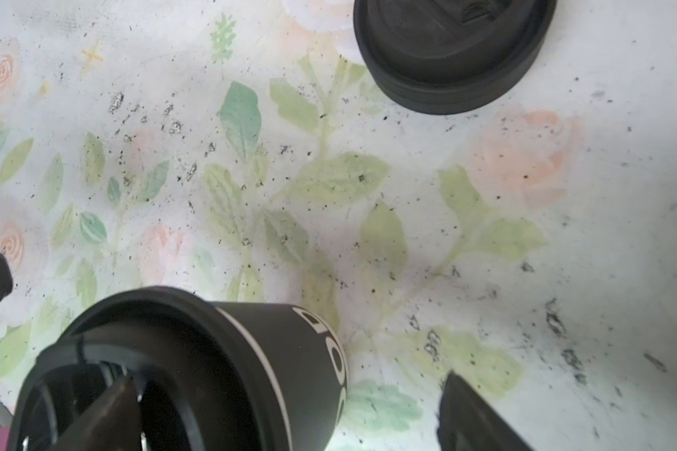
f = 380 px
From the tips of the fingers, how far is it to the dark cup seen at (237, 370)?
1.5 cm.
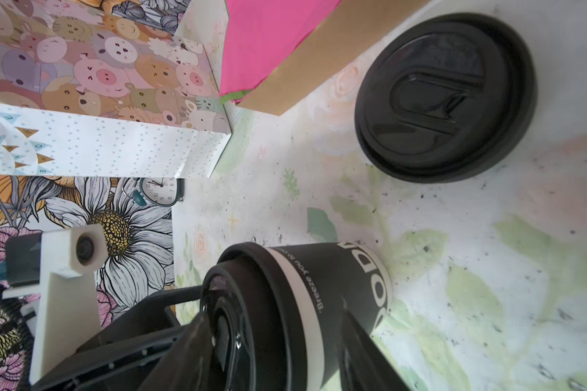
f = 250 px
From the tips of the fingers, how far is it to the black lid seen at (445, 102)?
13.2 cm.
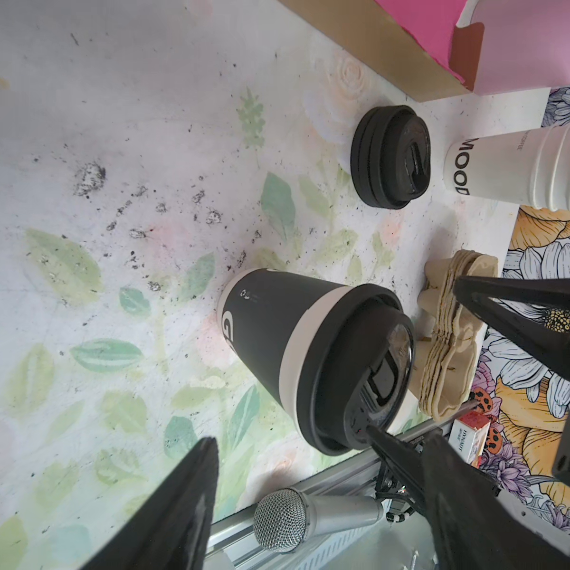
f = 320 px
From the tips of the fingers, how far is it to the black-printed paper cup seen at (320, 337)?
6.1 cm.
